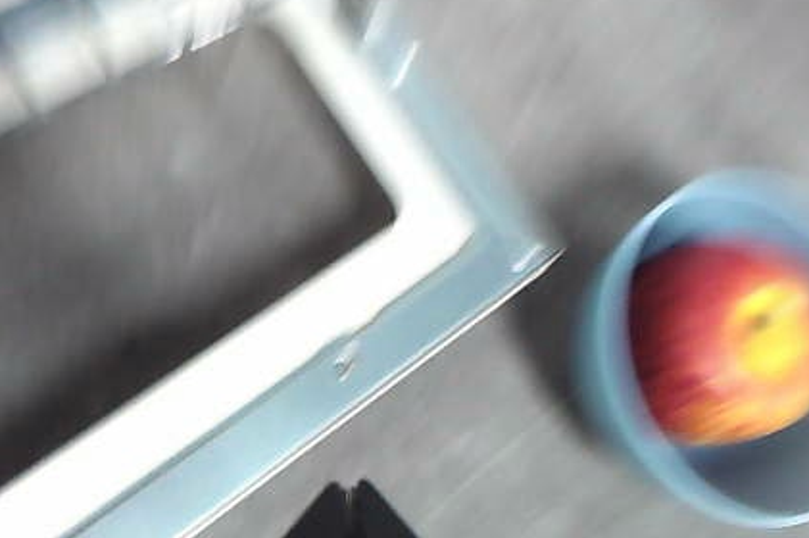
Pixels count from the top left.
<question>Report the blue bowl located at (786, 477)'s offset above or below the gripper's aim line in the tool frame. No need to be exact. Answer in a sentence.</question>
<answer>You'd move 10 cm down.</answer>
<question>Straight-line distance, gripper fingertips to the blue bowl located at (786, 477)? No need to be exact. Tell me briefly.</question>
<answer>Something like 26 cm.</answer>
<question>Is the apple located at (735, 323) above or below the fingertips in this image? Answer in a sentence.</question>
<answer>In the image, the apple located at (735, 323) is above the fingertips.</answer>
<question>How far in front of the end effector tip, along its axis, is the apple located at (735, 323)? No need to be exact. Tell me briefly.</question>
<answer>Around 17 cm to go.</answer>
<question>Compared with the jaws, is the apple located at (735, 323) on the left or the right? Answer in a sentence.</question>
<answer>I'm going with right.</answer>
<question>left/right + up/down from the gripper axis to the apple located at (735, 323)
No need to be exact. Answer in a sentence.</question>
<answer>You'd move 13 cm right and 4 cm down.</answer>
